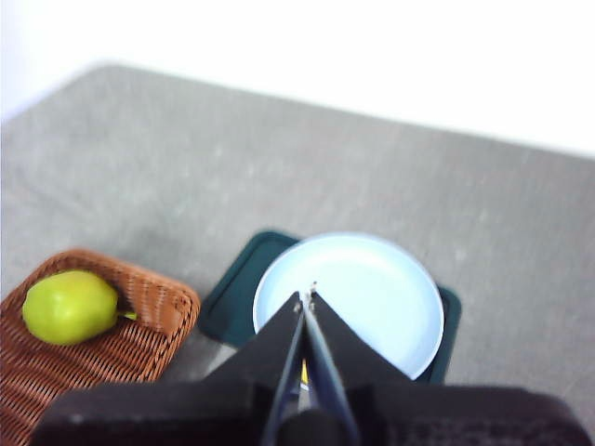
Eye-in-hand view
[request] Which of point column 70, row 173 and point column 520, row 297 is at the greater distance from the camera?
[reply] point column 70, row 173
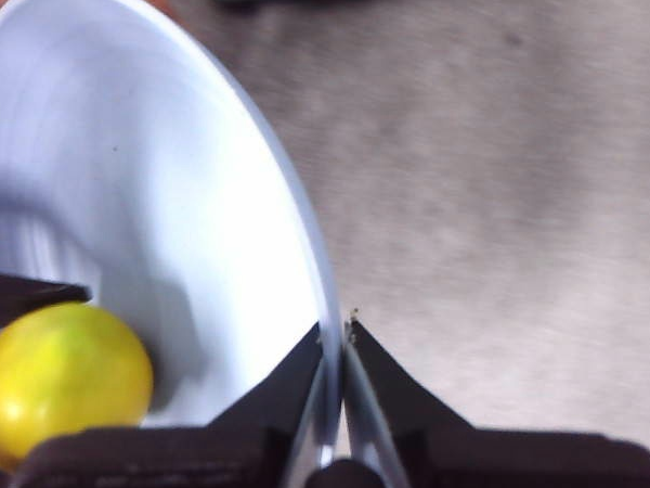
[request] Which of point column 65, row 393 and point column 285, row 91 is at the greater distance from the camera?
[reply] point column 285, row 91
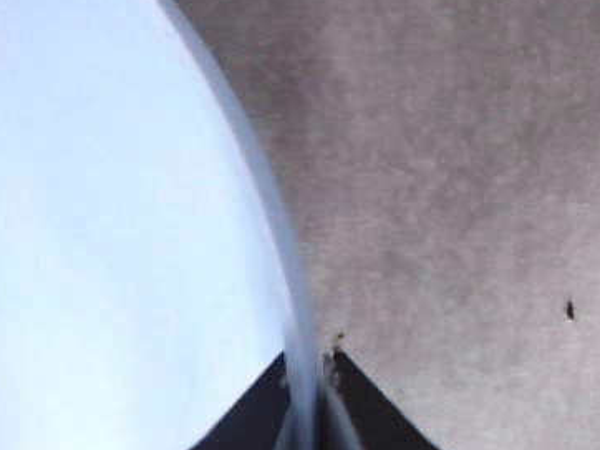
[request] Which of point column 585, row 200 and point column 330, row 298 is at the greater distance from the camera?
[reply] point column 330, row 298
